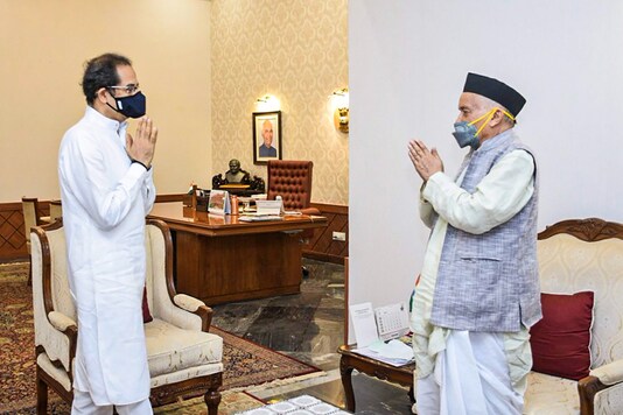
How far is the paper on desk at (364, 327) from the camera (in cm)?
344.9
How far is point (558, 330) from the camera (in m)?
2.834
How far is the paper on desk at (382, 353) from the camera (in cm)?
332.0
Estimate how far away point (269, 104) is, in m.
9.656
